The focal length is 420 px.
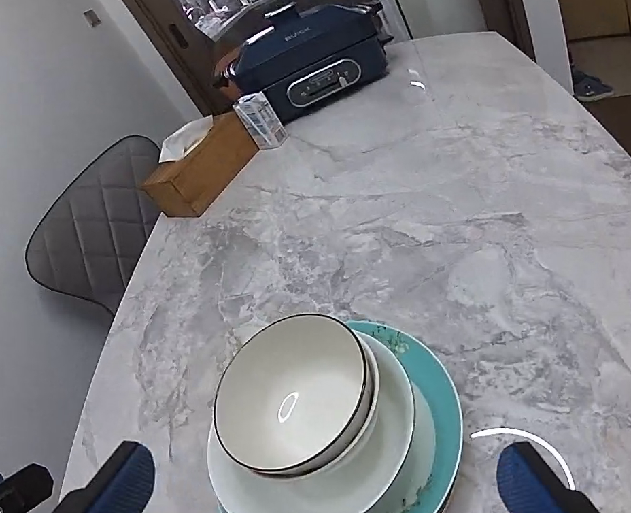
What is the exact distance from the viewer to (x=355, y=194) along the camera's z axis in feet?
1.844

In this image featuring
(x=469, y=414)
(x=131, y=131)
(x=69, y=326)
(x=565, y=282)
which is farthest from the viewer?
(x=131, y=131)

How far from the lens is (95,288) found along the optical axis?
3.039ft

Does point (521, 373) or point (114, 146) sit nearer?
point (521, 373)

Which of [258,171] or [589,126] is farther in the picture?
[258,171]

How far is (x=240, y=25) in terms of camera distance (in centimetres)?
176.5

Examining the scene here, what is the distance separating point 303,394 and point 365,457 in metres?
0.058

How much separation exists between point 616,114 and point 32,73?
2.491 metres

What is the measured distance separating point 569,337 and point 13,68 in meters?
1.494

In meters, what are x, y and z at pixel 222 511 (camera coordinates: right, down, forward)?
(-0.074, 0.193, 0.273)

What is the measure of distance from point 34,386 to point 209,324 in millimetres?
667

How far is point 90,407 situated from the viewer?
51.0cm

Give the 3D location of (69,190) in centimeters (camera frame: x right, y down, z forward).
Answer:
(-62.2, -19.1, 92.4)

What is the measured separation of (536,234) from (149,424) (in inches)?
18.90

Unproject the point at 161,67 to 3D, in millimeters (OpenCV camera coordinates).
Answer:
(-699, -893, 1697)

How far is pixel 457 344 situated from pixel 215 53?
185.7cm

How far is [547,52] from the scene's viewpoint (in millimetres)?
1651

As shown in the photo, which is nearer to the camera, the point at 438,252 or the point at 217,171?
the point at 438,252

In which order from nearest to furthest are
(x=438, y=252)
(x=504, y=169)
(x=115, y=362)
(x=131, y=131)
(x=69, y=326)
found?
(x=438, y=252) < (x=504, y=169) < (x=115, y=362) < (x=69, y=326) < (x=131, y=131)

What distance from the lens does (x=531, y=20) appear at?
1.544 m

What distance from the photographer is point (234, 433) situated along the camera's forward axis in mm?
255

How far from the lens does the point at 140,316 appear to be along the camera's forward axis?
1.970 feet

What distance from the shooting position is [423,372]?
295 mm
